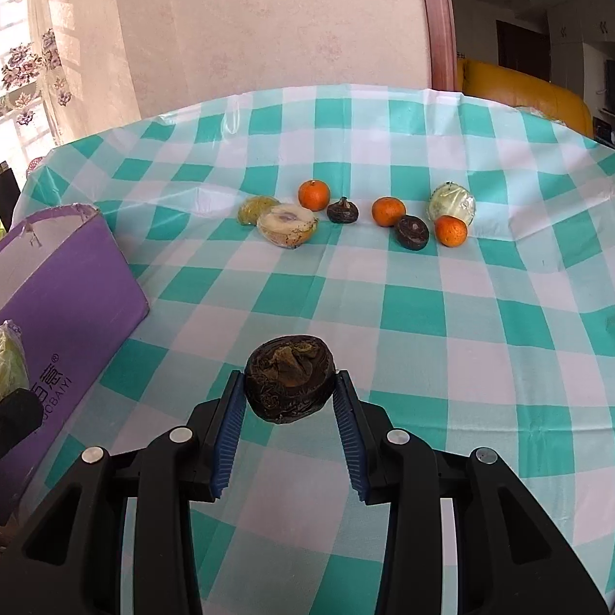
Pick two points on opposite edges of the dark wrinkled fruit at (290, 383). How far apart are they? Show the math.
Actual size ~ 3.4 cm
Edge pixels: (280, 337), (299, 419)
Size in the image = sqrt((299 - 280)**2 + (419 - 337)**2) = 84 px
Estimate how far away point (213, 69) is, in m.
0.72
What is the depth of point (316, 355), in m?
0.12
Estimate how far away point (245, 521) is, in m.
0.14
